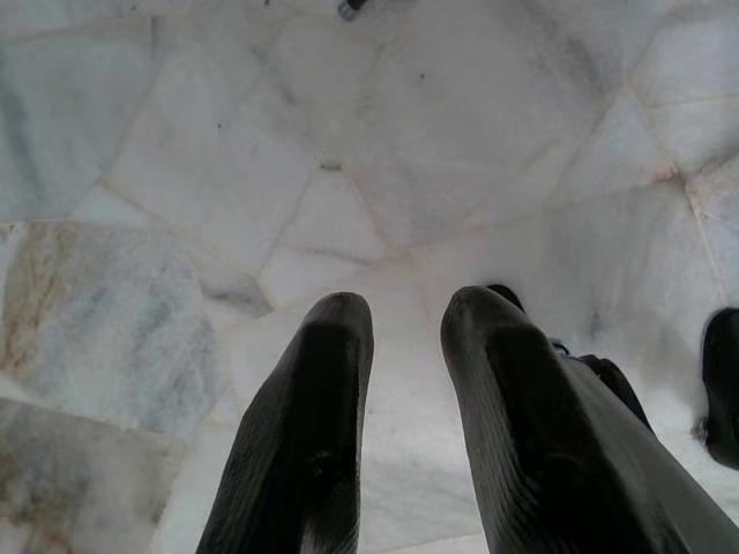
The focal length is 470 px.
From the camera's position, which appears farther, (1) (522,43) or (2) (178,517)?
(2) (178,517)

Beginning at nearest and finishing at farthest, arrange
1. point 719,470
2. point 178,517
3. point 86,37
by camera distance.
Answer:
point 719,470 < point 178,517 < point 86,37

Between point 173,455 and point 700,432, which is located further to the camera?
point 173,455

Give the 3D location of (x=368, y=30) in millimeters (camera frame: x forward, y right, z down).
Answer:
(664, -6, -344)

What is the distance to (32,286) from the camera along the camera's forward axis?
785mm

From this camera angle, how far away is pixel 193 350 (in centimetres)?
72.3

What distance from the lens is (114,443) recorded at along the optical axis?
0.75 meters

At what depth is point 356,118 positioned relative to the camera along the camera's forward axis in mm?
670

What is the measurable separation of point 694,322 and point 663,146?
0.752 feet

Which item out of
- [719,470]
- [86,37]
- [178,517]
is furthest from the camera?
[86,37]

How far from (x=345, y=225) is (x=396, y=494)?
0.39m

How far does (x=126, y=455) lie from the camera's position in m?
0.75

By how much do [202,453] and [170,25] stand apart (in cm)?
67.2

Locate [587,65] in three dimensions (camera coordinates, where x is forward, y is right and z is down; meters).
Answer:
(0.619, 0.281, -0.276)

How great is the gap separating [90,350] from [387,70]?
63.6 cm

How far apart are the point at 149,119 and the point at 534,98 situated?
58.5 cm

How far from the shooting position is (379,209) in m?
0.67

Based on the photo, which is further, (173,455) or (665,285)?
(173,455)

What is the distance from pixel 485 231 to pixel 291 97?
0.34m

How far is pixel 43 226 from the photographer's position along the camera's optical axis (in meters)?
0.79

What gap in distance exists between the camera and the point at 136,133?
2.486 ft

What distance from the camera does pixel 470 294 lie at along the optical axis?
3.67 inches

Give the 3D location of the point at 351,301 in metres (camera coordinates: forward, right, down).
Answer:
(0.097, -0.004, 0.006)
